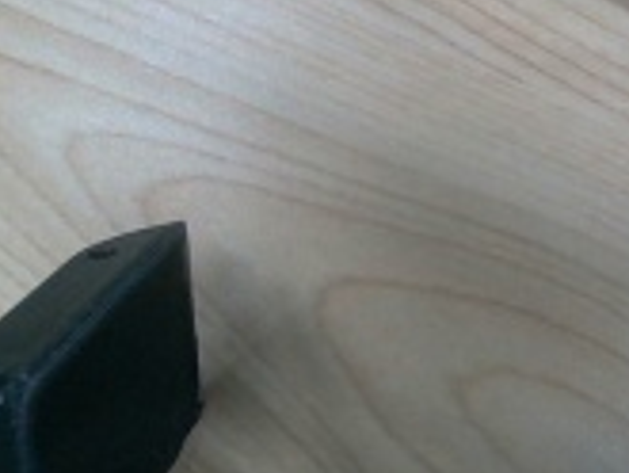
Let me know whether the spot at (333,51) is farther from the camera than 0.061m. Yes.
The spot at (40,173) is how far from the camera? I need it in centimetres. It's 12.4cm away.
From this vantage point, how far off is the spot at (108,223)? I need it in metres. The camera is 0.119m from the spot at (108,223).
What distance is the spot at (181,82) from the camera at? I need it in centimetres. The depth is 12.9cm.
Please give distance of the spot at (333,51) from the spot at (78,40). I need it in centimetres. Looks like 4.0cm.
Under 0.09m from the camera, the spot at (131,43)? No.
